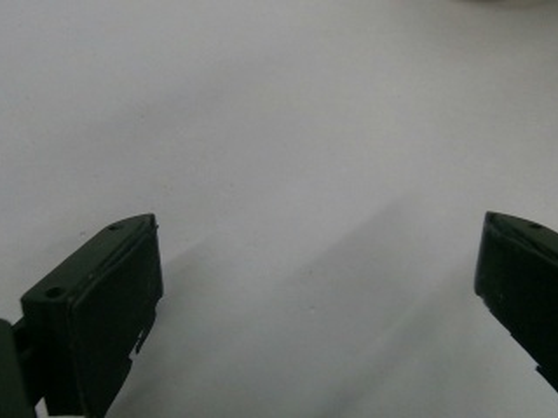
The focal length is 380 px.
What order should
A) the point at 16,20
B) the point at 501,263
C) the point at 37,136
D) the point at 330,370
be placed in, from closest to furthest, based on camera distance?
the point at 501,263, the point at 330,370, the point at 37,136, the point at 16,20

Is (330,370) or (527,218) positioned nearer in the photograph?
(330,370)

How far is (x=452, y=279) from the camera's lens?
0.395ft

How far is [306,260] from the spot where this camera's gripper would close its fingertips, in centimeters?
1.0

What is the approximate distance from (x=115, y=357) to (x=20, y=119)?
0.10 meters

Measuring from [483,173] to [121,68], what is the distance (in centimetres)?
14.1

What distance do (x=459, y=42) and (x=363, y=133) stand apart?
0.07 m

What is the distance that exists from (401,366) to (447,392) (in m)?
0.01

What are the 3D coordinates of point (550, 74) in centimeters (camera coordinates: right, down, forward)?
(11.9, -5.9, 16.4)

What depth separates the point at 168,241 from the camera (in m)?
0.12

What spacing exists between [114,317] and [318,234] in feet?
0.23

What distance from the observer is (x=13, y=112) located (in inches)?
5.12

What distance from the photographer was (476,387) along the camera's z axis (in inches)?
4.24

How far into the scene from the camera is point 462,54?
0.538 ft

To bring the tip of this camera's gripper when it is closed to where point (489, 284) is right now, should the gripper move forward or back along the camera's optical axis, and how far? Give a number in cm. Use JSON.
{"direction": "back", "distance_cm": 2.9}

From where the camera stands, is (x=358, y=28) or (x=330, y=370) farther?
(x=358, y=28)

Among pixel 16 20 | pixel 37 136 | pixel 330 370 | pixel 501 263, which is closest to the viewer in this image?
pixel 501 263

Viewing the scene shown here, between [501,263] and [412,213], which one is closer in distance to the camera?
[501,263]

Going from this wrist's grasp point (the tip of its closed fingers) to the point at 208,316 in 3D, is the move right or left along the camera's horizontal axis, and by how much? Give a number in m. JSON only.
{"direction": "left", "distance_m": 0.030}

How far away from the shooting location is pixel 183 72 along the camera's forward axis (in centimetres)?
14.5

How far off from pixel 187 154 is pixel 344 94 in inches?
2.56

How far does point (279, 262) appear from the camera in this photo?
0.12 meters

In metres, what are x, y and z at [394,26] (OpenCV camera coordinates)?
(0.051, -0.081, 0.167)

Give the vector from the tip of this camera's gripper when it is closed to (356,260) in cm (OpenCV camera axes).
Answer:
(1.5, 0.9, 0.7)

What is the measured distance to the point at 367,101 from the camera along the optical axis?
148mm

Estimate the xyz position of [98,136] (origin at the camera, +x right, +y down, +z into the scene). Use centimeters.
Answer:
(-6.2, -2.5, 13.0)

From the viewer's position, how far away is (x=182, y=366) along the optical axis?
103 millimetres
